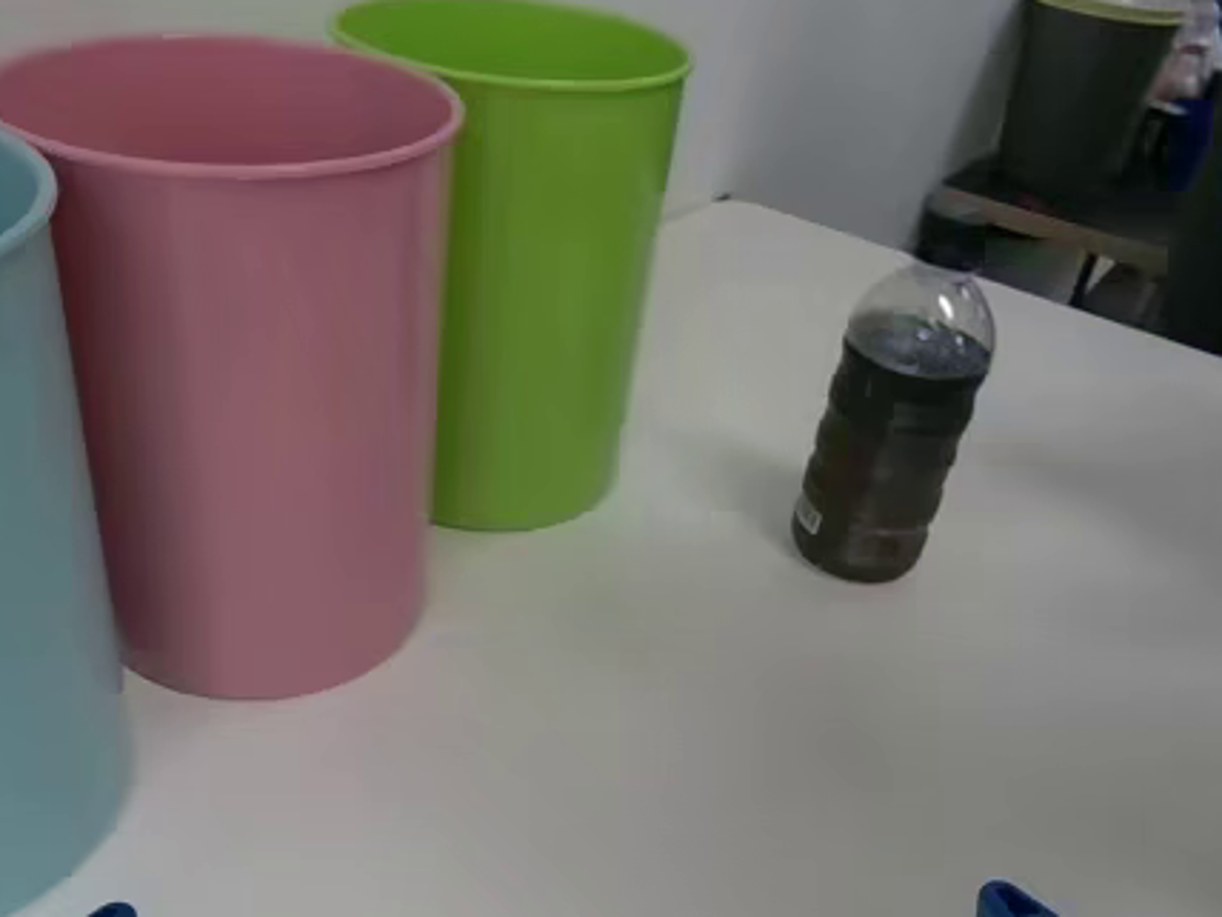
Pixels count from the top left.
Prompt: From the camera's view, which of left or right makes the statement 'the lime green cup lies to the ___ of the bottle at (x=909, y=369)' untrue?
Response: Right.

Prompt: In a horizontally flipped copy of this photo, is the lime green cup to the left or right of the bottle at (x=909, y=369)?
Response: Right.

